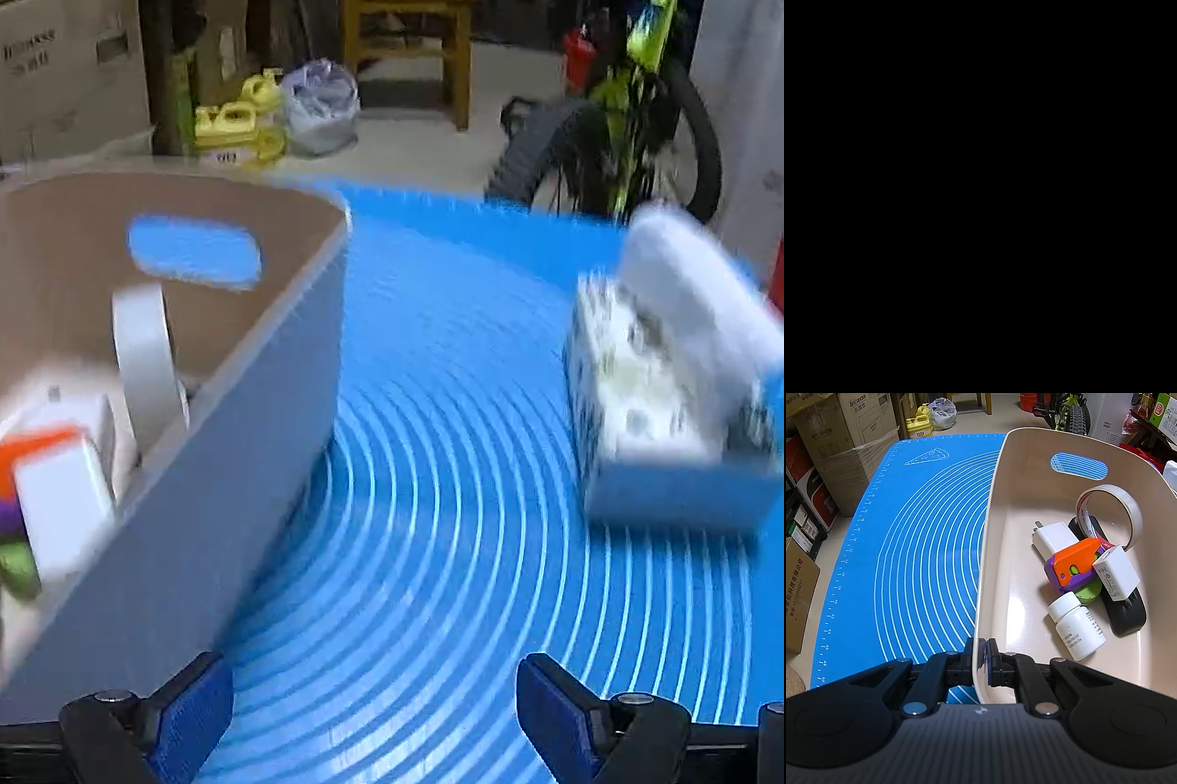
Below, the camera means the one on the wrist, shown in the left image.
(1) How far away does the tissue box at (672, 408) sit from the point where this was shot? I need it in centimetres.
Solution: Looks like 28.7 centimetres.
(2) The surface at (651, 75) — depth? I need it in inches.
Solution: Approximately 35.7 inches.
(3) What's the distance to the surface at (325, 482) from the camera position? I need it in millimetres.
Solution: It's about 322 millimetres away.
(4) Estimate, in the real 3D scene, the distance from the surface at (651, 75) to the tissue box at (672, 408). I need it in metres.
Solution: I'd say 0.836 metres.
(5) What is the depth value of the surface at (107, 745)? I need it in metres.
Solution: The surface at (107, 745) sits about 0.072 metres away.
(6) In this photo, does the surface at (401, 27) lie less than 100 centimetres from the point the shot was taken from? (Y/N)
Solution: N.
